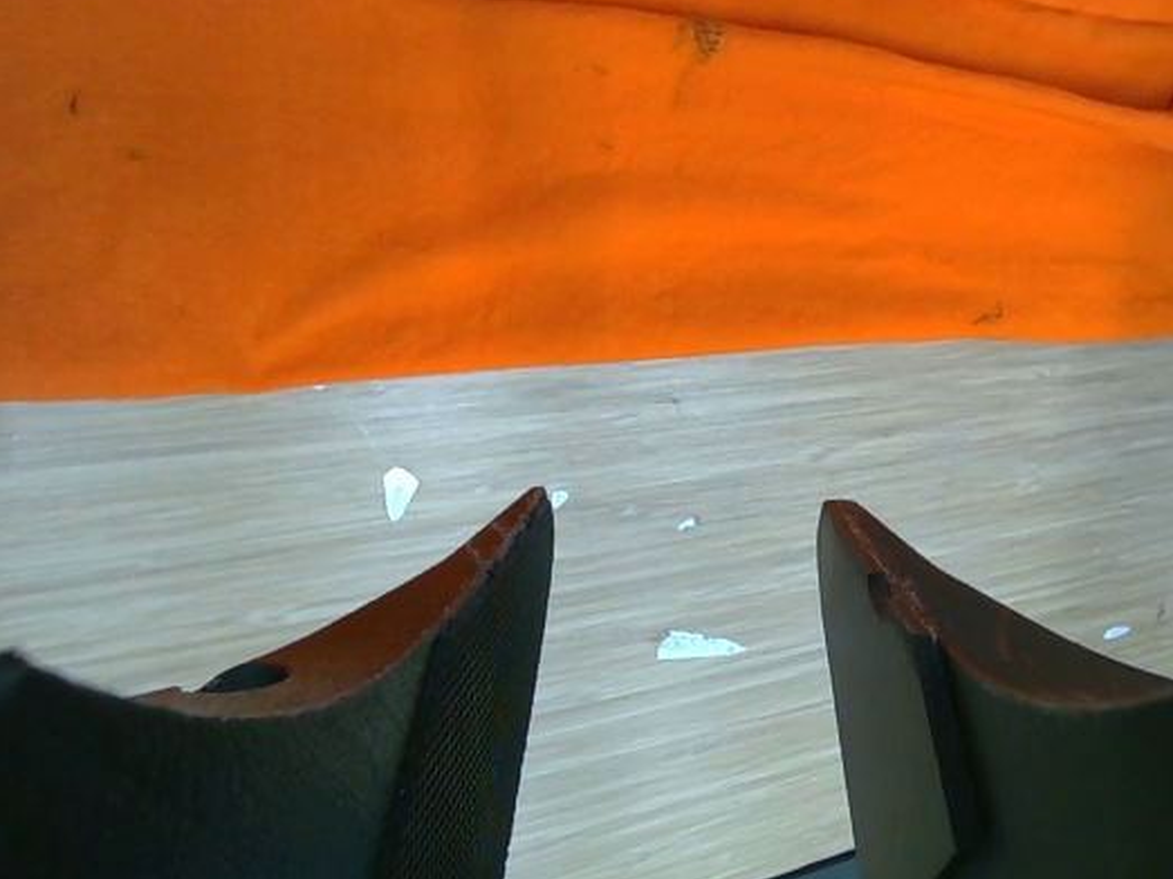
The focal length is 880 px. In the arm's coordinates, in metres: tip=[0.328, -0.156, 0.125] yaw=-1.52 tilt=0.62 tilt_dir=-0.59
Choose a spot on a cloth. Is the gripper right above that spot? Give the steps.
Cloth: pixel (373, 115)
Spot straight below the gripper: (536, 322)
Offset right in the image ~ -0.036 m
Offset up in the image ~ 0.056 m
Image right, in the arm's axes = (cos(yaw), sin(yaw)) = (cos(-1.52), sin(-1.52)) = (0.051, -0.999)
Image up, in the arm's axes = (-sin(yaw), cos(yaw)) = (0.999, 0.051)
Move = offset right * image right + offset up * image up = -0.036 * (0.051, -0.999) + 0.056 * (0.999, 0.051) = (0.054, 0.039) m
New position = tip + move = (0.328, -0.156) + (0.054, 0.039) = (0.382, -0.117) m
Distance to move = sqrt(0.054**2 + 0.039**2) = 0.067 m
Lined up (within 0.02 m)? 0.067 >= 0.02, so no
